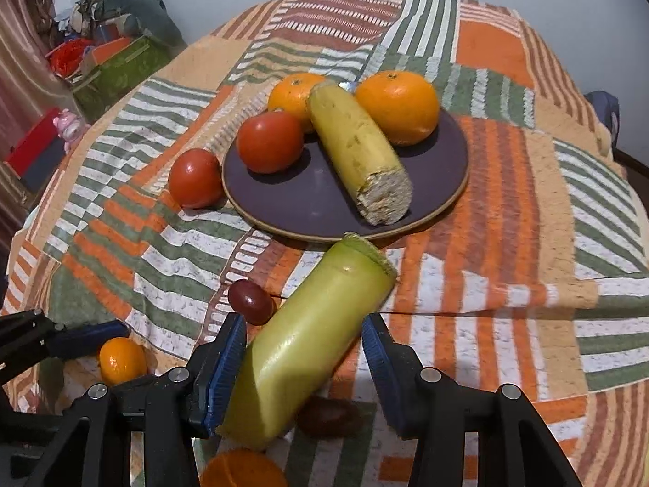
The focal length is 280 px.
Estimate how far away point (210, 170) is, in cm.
19.4
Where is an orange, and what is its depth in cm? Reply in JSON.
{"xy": [403, 104], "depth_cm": 16.7}
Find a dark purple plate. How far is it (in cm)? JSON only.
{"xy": [304, 201], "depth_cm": 19.1}
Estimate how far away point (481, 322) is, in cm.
12.3
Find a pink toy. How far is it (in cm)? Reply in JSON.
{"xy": [71, 135], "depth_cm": 62.0}
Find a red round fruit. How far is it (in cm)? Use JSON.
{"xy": [270, 139], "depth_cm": 18.4}
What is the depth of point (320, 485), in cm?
9.5
